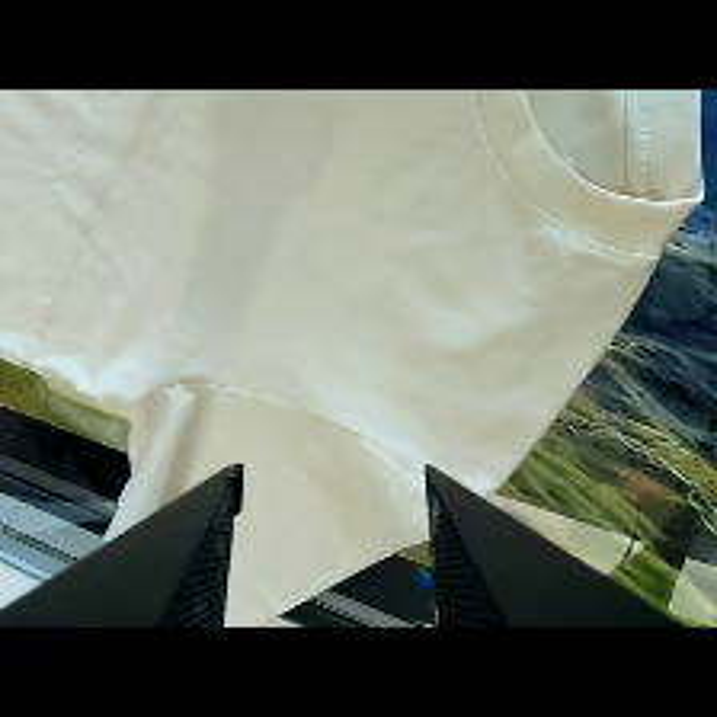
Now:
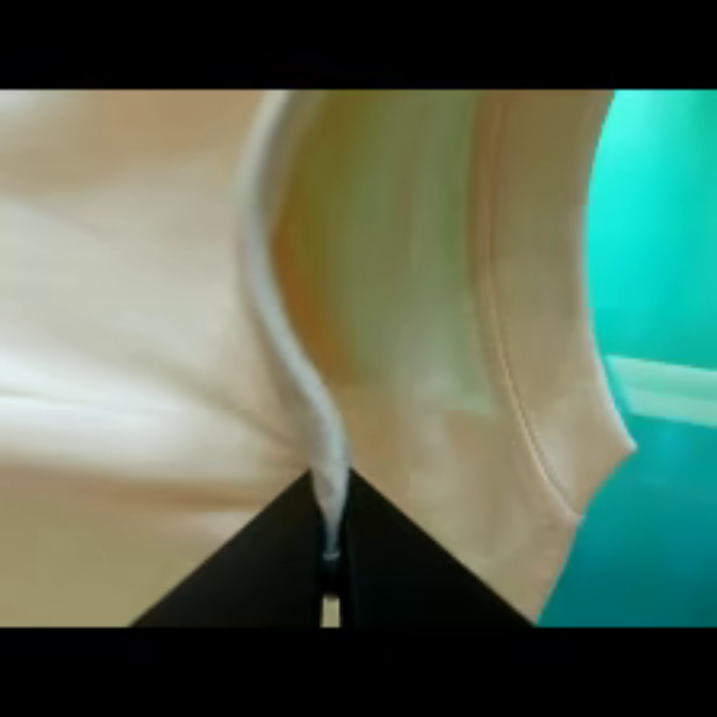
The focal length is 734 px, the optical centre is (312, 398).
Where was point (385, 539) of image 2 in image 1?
on the gripper
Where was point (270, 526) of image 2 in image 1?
on the gripper
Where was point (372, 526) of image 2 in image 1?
on the gripper
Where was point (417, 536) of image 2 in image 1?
on the gripper
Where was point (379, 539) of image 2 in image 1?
on the gripper
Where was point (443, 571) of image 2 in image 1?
on the gripper
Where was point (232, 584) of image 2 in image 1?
on the gripper
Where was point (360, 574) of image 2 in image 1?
on the gripper
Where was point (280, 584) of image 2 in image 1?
on the gripper
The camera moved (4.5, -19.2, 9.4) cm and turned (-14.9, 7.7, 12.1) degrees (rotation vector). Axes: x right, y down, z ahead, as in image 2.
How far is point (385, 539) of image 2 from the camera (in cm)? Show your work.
Same point in image 1: it moves with the camera, so can't triangulate
Depth by eye ≈ 12.5 cm
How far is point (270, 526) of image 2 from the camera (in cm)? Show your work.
Same point in image 1: it moves with the camera, so can't triangulate
Depth by eye ≈ 12.9 cm
